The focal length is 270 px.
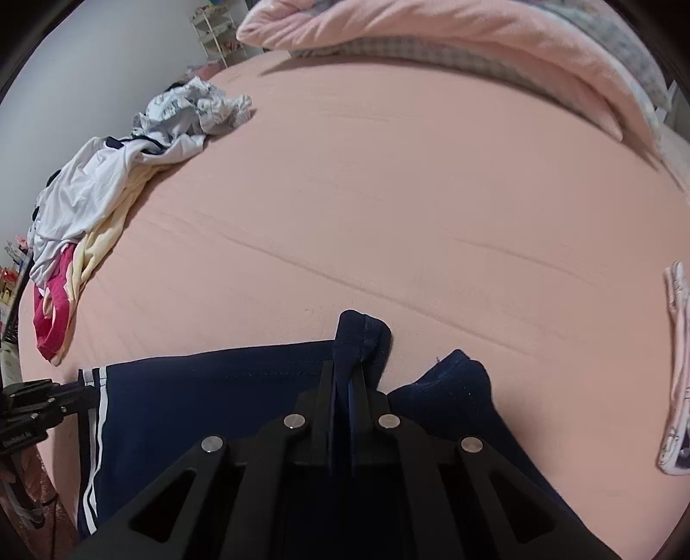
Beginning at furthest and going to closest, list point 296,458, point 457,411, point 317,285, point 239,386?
1. point 317,285
2. point 239,386
3. point 457,411
4. point 296,458

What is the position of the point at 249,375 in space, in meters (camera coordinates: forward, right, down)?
(0.125, -0.048, 0.038)

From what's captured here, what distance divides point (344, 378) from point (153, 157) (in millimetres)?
344

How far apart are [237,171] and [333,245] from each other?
0.15 m

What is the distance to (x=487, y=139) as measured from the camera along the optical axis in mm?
194

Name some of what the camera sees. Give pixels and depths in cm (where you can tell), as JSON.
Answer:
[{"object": "shorts", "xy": [216, 387], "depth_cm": 12.4}, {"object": "small pale garment", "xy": [677, 366]}, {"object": "pink quilt", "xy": [431, 43]}]

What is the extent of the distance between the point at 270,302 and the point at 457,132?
0.755 feet

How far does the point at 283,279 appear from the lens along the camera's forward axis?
153 mm

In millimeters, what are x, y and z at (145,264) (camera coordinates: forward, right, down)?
(190, -182, -33)

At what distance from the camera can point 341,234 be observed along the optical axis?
162 mm

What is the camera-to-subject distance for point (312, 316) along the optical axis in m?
0.14

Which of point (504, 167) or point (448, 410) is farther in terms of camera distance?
point (504, 167)

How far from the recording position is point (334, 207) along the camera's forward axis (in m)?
0.17

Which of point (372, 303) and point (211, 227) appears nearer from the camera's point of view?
point (372, 303)

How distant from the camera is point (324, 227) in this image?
167 millimetres

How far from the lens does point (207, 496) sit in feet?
0.14

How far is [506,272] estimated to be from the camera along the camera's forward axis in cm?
13.2

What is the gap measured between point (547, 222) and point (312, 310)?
171 millimetres
